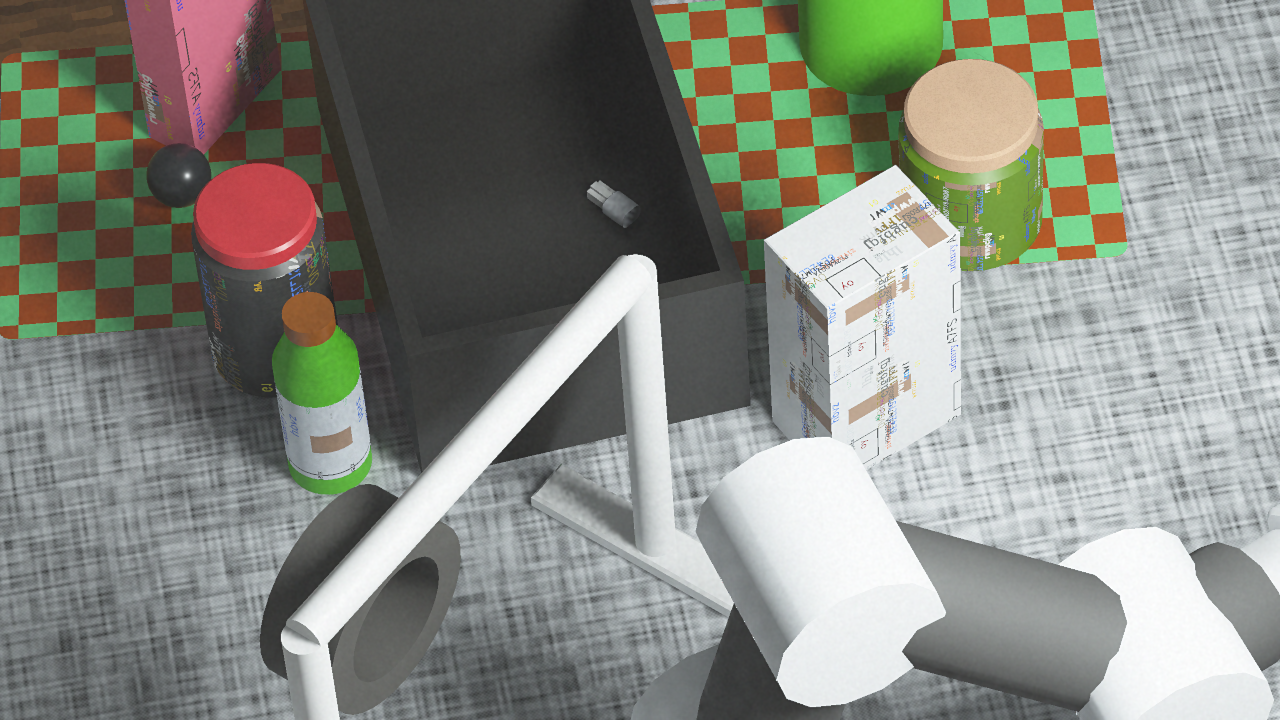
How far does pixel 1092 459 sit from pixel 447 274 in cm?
41.2

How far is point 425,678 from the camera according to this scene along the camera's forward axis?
3295 millimetres

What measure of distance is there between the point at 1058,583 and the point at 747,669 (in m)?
0.17

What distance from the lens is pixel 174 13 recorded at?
3.43 metres

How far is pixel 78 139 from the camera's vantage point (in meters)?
3.56

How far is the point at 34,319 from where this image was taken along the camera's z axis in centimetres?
346.9

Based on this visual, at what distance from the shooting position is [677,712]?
10.144 feet

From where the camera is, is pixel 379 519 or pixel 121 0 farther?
pixel 121 0

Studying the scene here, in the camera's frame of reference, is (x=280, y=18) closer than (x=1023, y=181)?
No

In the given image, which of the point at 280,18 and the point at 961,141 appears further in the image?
the point at 280,18

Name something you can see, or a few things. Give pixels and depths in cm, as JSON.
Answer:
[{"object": "box", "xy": [865, 319], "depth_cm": 325.8}, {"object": "ball", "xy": [177, 174], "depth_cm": 348.7}]

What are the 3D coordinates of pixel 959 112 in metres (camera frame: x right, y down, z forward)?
(0.190, -0.147, 3.394)

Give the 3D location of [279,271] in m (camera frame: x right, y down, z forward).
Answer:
(-0.210, -0.052, 3.329)

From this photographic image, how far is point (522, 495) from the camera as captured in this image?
3.37 meters

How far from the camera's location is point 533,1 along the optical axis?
3.52m

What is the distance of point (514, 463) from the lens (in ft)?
11.11

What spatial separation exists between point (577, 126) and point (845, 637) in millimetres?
665

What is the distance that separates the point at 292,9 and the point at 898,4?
126.4 centimetres
